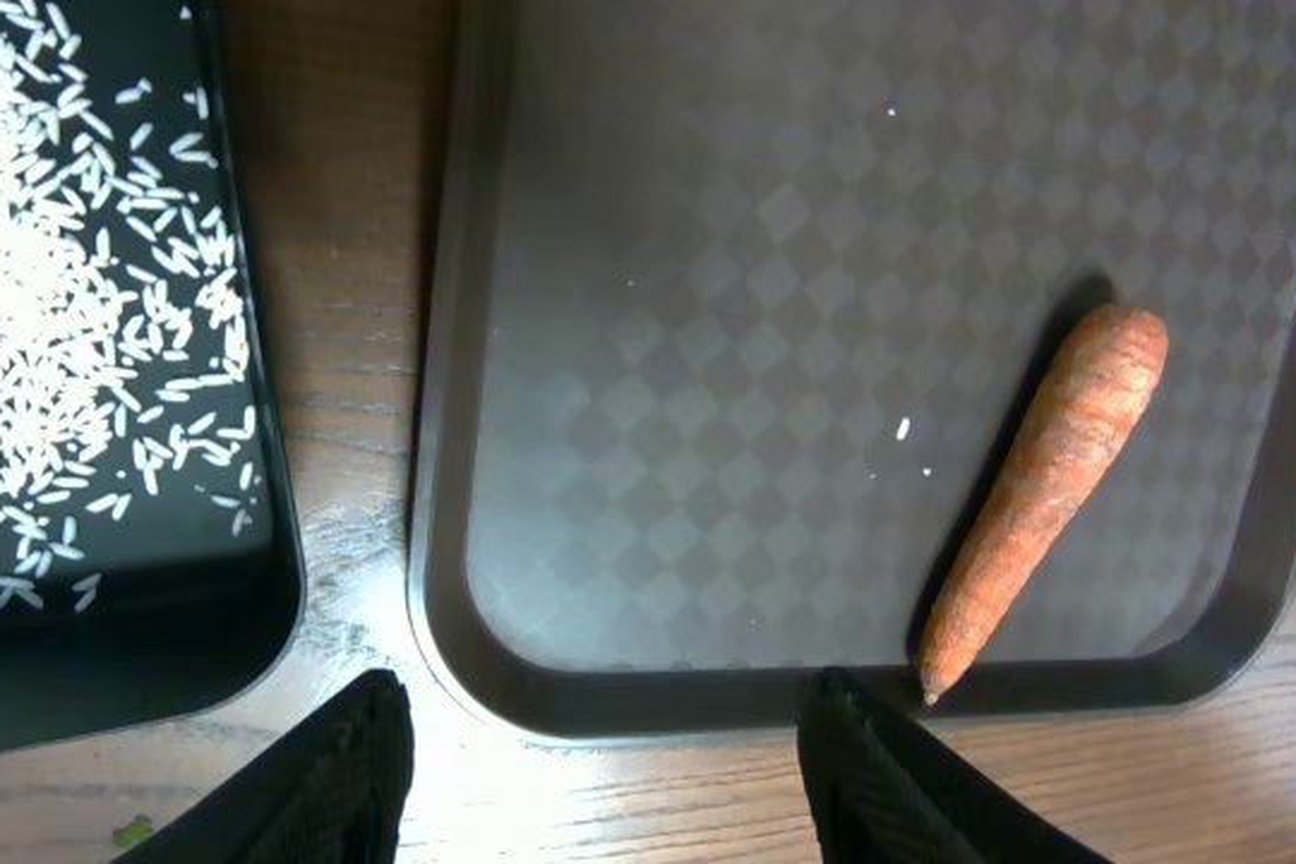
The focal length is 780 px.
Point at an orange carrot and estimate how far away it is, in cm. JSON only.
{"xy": [1086, 409], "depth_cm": 21.4}
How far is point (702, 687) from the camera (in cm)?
22.1
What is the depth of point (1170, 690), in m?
0.265
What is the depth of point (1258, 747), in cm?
30.6
